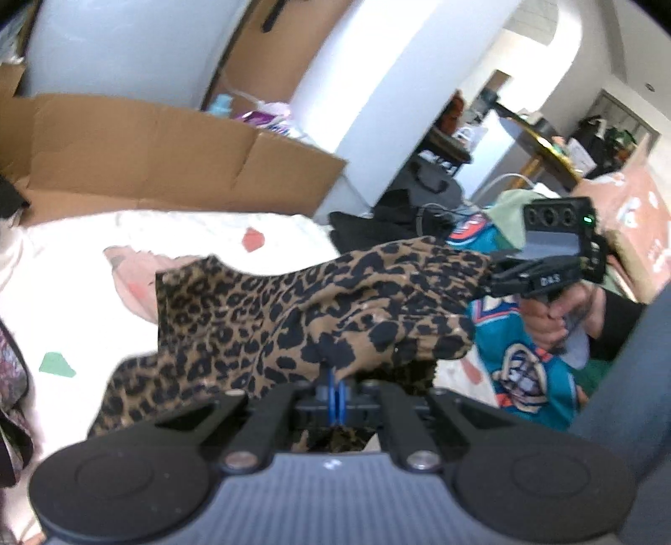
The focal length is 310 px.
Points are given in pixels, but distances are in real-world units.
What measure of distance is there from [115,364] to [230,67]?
734 millimetres

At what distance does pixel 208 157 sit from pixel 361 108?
1.171 feet

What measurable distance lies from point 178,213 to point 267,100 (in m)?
0.47

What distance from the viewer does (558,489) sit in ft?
0.13

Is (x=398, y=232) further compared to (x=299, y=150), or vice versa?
(x=398, y=232)

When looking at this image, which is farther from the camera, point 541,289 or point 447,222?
point 447,222

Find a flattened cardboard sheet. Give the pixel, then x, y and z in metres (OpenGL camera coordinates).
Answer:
(139,151), at (-0.359, 0.251, -0.426)

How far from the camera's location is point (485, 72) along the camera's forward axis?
2.35 m

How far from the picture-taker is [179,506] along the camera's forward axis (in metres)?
0.04

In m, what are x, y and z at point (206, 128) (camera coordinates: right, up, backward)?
(-0.239, 0.295, -0.467)

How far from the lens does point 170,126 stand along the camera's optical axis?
42.6 cm

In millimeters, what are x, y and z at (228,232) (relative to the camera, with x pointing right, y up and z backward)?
(-212, 114, -564)

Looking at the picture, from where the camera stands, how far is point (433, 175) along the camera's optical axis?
3.349 feet

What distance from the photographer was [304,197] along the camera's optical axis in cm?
71.4

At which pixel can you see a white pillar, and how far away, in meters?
(378, 105), 0.618 meters

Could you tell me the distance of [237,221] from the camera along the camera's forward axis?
23.56 inches

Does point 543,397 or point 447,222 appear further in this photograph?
point 447,222

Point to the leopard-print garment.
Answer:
(319, 306)

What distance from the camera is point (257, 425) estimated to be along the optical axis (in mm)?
71

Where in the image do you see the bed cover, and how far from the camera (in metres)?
(76, 268), 0.315 metres

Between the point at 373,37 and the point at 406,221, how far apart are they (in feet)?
1.88

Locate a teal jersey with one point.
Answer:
(520, 369)
